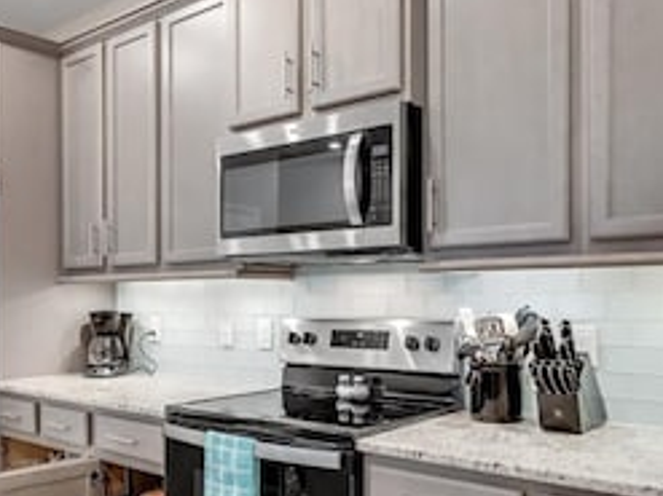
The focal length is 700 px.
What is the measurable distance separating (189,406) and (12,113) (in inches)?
71.8

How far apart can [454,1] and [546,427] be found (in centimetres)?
118

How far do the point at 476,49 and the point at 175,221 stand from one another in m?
1.39

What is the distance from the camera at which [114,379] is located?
3.13 meters

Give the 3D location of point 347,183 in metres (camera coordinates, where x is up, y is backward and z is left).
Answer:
(0.18, -2.03, -0.05)

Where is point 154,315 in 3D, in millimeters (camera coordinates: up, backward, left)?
(-328, -3304, 843)

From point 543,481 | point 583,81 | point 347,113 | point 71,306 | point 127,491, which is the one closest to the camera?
point 543,481

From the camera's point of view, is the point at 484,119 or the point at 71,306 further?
the point at 71,306

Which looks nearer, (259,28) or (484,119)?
(484,119)

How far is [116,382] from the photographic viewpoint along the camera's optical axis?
9.97 ft

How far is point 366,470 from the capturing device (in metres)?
1.71

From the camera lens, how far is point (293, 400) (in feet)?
7.50

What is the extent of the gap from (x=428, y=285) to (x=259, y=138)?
740mm

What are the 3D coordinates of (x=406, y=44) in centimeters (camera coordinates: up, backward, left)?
(57, -202, -21)

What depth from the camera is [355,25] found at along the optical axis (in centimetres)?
212

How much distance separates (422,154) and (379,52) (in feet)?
1.05

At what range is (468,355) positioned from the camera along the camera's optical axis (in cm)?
197

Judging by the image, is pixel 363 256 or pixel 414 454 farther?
pixel 363 256

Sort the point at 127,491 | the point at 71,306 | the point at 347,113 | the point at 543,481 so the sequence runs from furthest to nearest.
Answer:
the point at 71,306 > the point at 127,491 > the point at 347,113 > the point at 543,481

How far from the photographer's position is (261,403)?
88.4 inches

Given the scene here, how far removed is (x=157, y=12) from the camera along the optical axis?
288cm

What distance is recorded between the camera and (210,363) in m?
3.03

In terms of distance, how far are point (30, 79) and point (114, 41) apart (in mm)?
503
